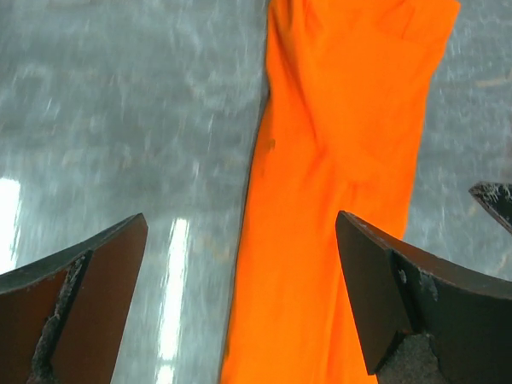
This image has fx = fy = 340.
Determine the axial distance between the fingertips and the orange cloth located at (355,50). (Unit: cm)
Roughly 23 centimetres.
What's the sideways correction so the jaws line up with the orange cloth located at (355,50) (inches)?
Maybe 4 inches to the right.
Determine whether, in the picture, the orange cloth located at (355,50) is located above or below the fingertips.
In the picture, the orange cloth located at (355,50) is above the fingertips.
